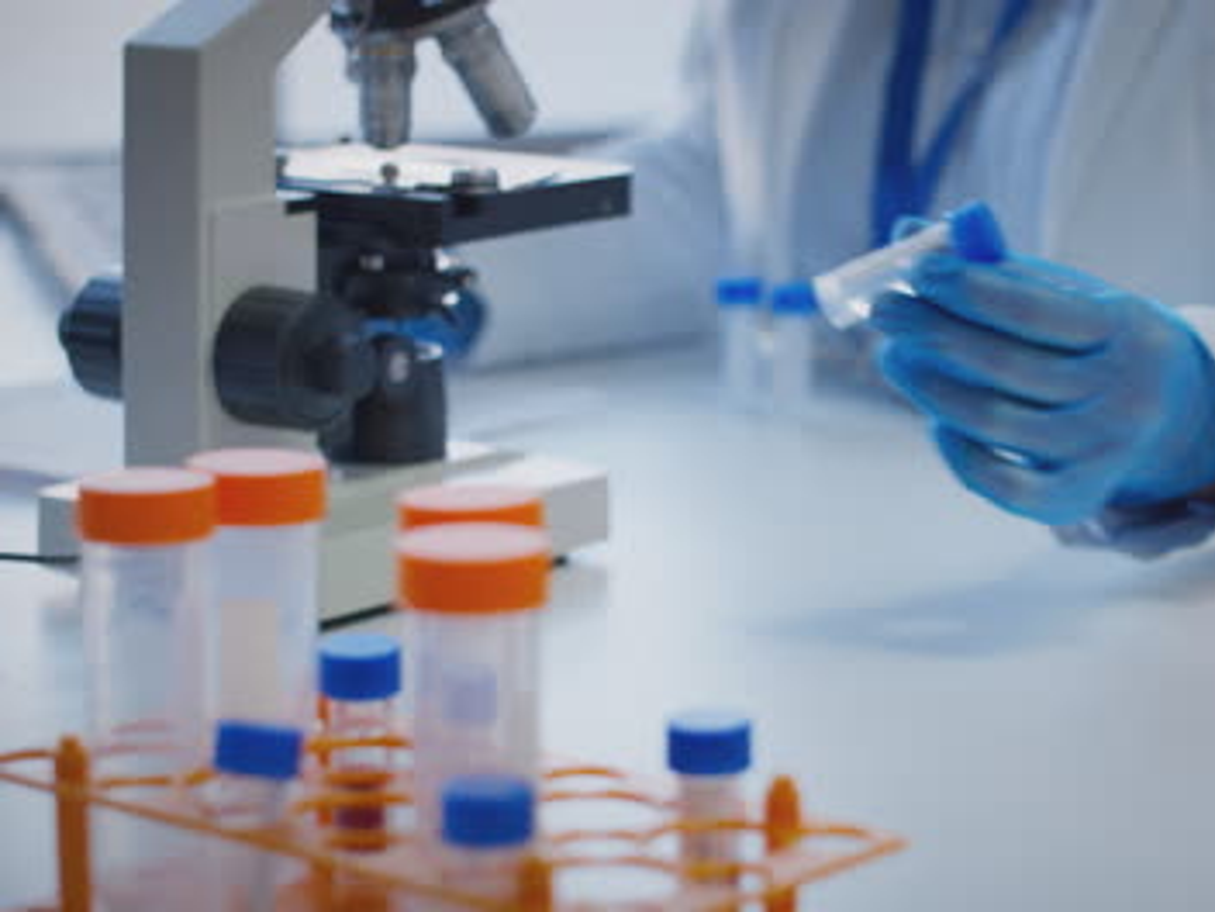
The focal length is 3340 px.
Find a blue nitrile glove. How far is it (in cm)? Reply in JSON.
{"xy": [1057, 388], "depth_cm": 117.6}
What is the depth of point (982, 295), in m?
1.156
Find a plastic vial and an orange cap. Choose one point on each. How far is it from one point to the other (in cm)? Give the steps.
Plastic vial: at (471, 651), depth ≈ 78.0 cm
Orange cap: at (471, 568), depth ≈ 76.3 cm
Gap across the image ≈ 2.0 cm
Depth gap = 78.0 − 76.3 = 1.7 cm
Distance = √(gap across the image² + depth gap²) = √(2.0² + 1.7²) = 2.6 cm
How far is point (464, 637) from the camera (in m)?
0.779
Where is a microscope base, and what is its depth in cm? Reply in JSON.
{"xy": [377, 526], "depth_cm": 112.1}
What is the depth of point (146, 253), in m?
1.069
